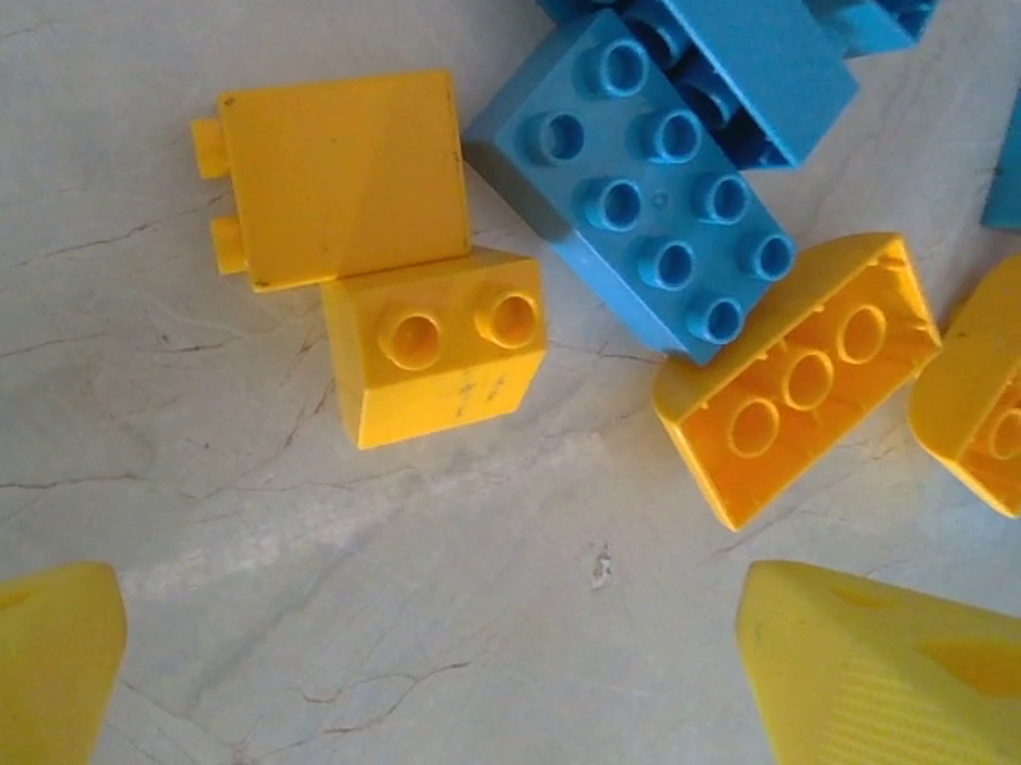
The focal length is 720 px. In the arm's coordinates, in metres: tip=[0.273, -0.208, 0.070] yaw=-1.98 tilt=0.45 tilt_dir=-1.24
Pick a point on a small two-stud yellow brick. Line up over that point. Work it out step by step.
Small two-stud yellow brick: pixel (436, 346)
Where the gripper would land: (338, 468)
Offset right in the image ≈ 0.008 m
Offset up in the image ≈ 0.030 m
Image right, in the arm's axes = (cos(yaw), sin(yaw)) = (cos(-1.98), sin(-1.98)) = (-0.398, -0.917)
Image up, in the arm's axes = (-sin(yaw), cos(yaw)) = (0.917, -0.398)
Move = offset right · image right + offset up · image up = 0.008 · (-0.398, -0.917) + 0.030 · (0.917, -0.398) = (0.024, -0.019) m
Target = tip + move = (0.273, -0.208) + (0.024, -0.019) = (0.297, -0.227) m
Distance to move = √(0.024² + (-0.019)²) = 0.031 m
Lined up before moving (within 0.02 m)? 0.031 ≥ 0.02, so no
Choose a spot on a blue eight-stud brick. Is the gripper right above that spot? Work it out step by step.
Blue eight-stud brick: pixel (637, 189)
Where the gripper would land: (338, 468)
Offset right in the image ≈ 0.047 m
Offset up in the image ≈ 0.052 m
Image right, in the arm's axes = (cos(yaw), sin(yaw)) = (cos(-1.98), sin(-1.98)) = (-0.398, -0.917)
Image up, in the arm's axes = (-sin(yaw), cos(yaw)) = (0.917, -0.398)
Move = offset right · image right + offset up · image up = 0.047 · (-0.398, -0.917) + 0.052 · (0.917, -0.398) = (0.029, -0.064) m
Target = tip + move = (0.273, -0.208) + (0.029, -0.064) = (0.302, -0.272) m
Distance to move = √(0.029² + (-0.064)²) = 0.070 m
Lined up (within 0.02 m)? 0.070 ≥ 0.02, so no
